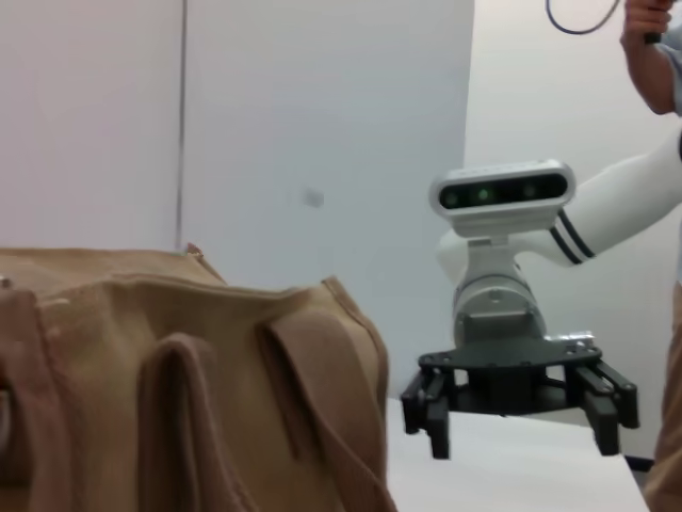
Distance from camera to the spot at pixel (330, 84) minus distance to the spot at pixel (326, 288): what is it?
21.6 inches.
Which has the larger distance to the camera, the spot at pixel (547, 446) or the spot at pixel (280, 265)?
The spot at pixel (280, 265).
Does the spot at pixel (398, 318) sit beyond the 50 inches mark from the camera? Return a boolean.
False
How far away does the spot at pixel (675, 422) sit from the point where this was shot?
46.9 inches.
